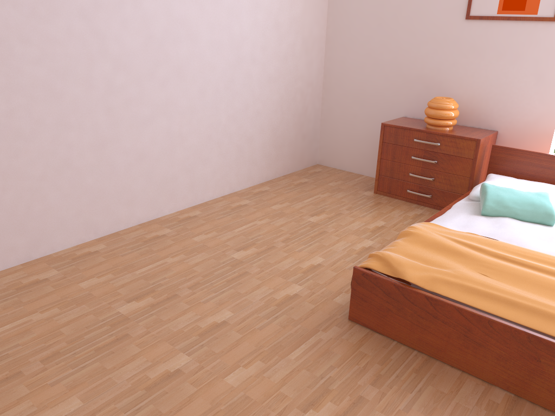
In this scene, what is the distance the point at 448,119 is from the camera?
377 centimetres

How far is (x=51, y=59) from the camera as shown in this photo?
2.67m

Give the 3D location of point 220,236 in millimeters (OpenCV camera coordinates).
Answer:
(-389, 197, 3266)

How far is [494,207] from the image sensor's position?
9.46ft

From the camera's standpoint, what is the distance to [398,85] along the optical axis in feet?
13.9

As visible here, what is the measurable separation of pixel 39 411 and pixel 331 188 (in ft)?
9.90

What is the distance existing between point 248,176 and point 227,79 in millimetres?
883

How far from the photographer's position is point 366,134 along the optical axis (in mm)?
4573

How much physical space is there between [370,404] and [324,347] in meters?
0.37

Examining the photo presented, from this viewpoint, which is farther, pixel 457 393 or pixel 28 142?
pixel 28 142

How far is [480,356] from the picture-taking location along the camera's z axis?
1992mm

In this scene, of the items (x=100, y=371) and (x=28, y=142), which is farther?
(x=28, y=142)

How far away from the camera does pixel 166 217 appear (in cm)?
356

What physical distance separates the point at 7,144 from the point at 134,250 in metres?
0.93

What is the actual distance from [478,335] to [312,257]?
124 centimetres

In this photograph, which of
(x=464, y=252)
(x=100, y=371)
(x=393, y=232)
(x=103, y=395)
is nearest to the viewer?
(x=103, y=395)

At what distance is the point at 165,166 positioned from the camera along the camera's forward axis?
3476 mm

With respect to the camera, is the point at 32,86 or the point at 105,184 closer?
the point at 32,86

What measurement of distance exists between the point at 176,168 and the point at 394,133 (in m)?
1.78

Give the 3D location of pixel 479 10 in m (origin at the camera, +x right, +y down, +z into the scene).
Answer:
(1.54, -1.51, 3.66)

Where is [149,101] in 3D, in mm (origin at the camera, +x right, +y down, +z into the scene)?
(-861, -719, 3229)

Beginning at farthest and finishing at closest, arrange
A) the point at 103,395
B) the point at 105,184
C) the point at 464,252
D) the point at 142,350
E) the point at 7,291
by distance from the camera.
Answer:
1. the point at 105,184
2. the point at 7,291
3. the point at 464,252
4. the point at 142,350
5. the point at 103,395

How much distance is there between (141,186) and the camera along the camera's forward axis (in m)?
3.36
